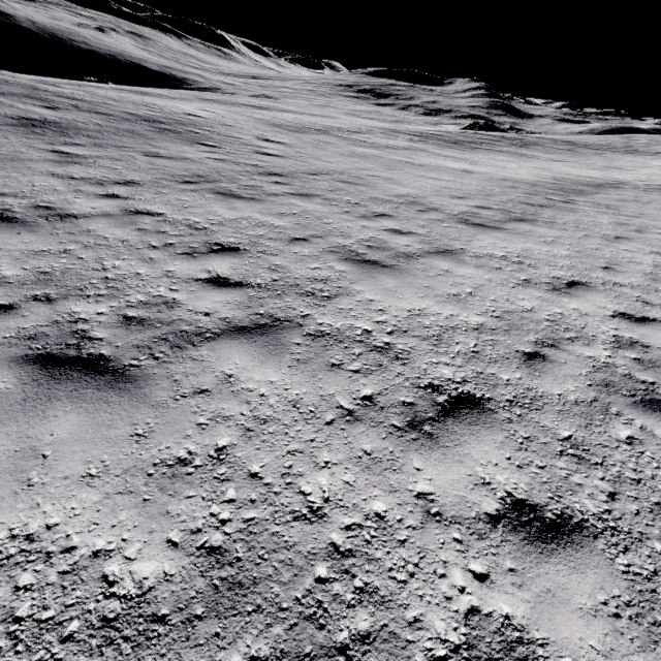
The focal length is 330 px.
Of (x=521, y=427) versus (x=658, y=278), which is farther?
(x=658, y=278)

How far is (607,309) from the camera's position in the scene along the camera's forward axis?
491cm

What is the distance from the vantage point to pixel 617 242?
25.4 ft

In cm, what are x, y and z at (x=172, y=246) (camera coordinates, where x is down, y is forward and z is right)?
(-131, 516, -246)

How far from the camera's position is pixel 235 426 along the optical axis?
2.66 metres

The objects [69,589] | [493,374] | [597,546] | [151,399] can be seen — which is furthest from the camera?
[493,374]

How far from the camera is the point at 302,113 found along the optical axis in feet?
189

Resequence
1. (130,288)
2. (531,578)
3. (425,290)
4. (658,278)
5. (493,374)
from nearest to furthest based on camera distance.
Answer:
(531,578)
(493,374)
(130,288)
(425,290)
(658,278)

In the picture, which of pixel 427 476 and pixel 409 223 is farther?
pixel 409 223

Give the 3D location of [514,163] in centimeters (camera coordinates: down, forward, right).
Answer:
(-1026, 2033, 1134)

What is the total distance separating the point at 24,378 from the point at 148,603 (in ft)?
7.30

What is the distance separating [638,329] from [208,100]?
217ft

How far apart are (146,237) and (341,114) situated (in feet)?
256

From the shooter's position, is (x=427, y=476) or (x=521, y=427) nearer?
(x=427, y=476)

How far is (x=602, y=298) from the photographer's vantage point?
5184 mm

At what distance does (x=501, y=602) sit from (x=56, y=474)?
2883 mm

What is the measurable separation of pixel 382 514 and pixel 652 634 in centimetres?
155

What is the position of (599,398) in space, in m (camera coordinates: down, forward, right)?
(0.68, 3.31, 2.70)

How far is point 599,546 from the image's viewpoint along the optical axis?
7.13ft

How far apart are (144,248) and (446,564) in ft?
17.5

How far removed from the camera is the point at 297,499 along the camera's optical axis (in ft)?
7.34

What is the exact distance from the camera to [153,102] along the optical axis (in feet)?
60.6

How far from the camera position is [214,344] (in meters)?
3.45
